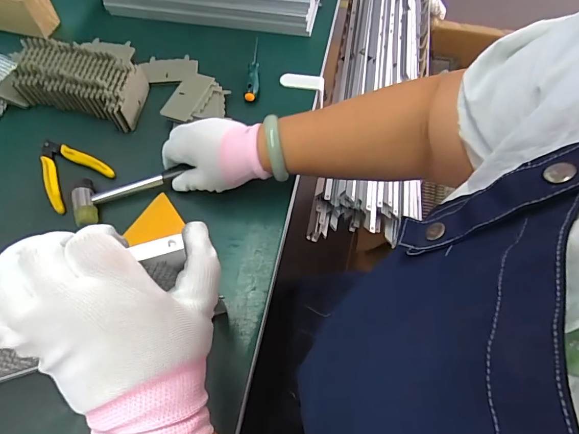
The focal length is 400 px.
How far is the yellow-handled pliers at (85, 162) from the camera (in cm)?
50.5
